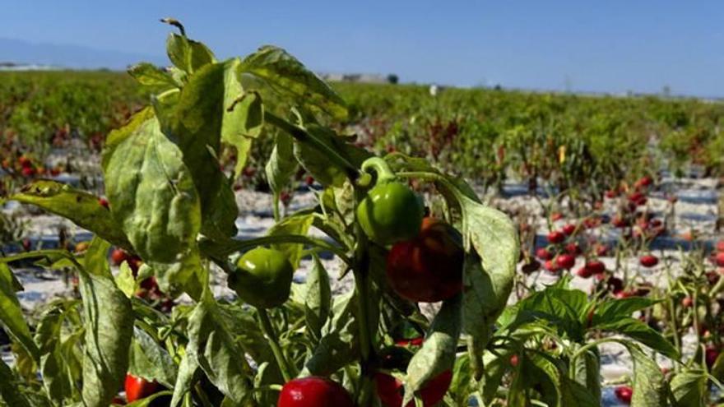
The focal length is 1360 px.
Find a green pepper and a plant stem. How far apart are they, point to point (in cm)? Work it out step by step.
Green pepper: at (389, 207), depth ≈ 68.8 cm
Plant stem: at (274, 344), depth ≈ 86.5 cm
Offset across the image ≈ 11.2 cm
Depth offset = 86.5 - 68.8 = 17.7 cm
Straight-line distance = √(offset across the image² + depth offset²) = √(11.2² + 17.7²) = 20.9 cm
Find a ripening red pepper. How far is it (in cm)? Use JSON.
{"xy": [428, 264], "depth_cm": 73.5}
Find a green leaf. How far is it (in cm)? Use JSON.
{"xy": [157, 205], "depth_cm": 67.2}
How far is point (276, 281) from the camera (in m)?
0.769
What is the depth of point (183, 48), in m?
0.745
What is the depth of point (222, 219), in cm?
79.1
